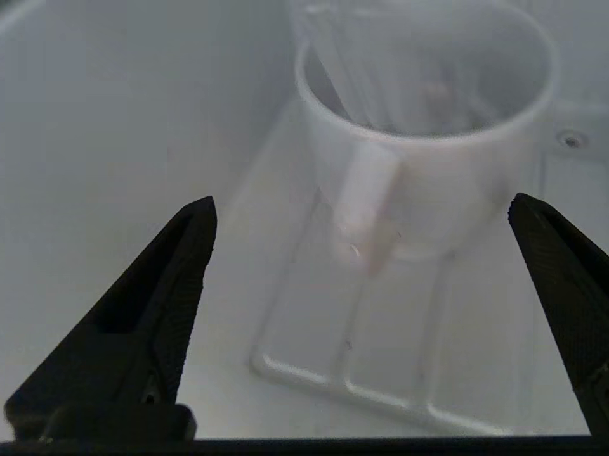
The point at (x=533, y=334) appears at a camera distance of fourteen centimetres.
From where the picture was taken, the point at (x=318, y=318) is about sixteen centimetres away.
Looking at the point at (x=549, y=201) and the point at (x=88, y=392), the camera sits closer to the point at (x=88, y=392).
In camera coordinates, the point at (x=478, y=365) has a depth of fourteen centimetres.
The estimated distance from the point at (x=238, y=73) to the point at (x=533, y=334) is twenty-one centimetres.
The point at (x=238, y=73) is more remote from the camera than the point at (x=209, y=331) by eight centimetres.
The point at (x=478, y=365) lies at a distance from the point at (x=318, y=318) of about six centimetres.
